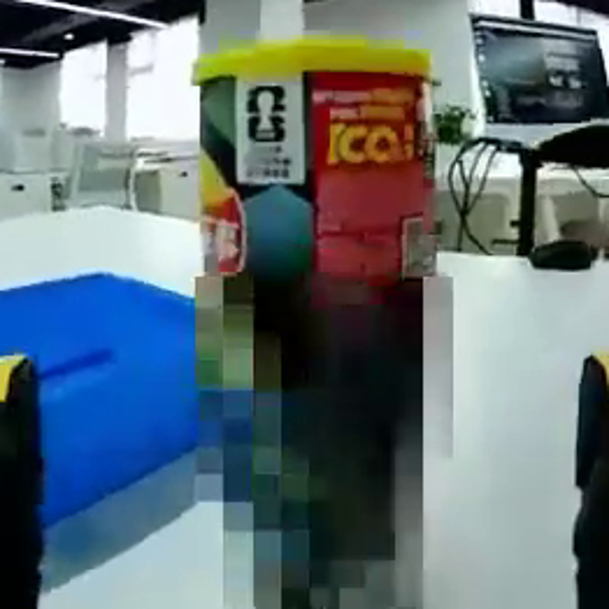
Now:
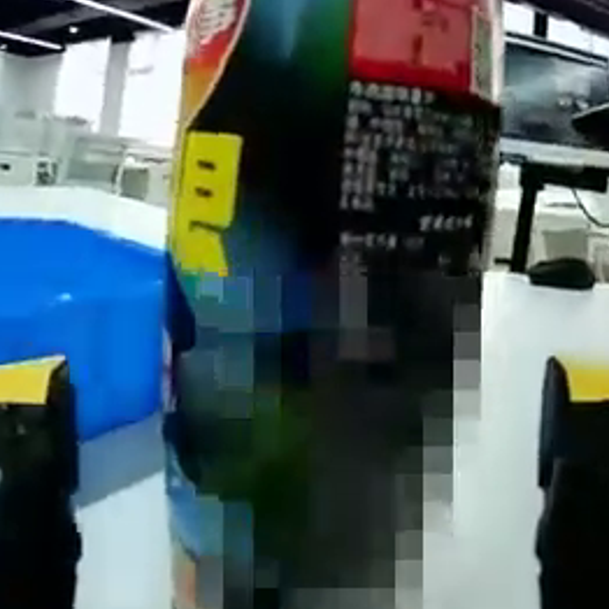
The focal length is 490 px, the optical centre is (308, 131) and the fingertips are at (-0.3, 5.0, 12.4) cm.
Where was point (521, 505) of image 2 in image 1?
[518, 475]
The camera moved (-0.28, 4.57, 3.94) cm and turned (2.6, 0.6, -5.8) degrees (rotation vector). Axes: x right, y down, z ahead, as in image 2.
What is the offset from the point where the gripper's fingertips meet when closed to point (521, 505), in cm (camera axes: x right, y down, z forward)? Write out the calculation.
Match in image 1: (518, 475)
Lens distortion: too large to triangulate
Depth by eye ≈ 14.4 cm
Right of the camera ≈ 8.9 cm
Down from the camera ≈ 15.6 cm
From the fingertips = (right, down, depth) − fingertips = (8.9, 15.6, 14.4) − (-0.3, 5.0, 12.4) = (9.2, 10.6, 2.0) cm
Would the fingertips close on that exact spot? no
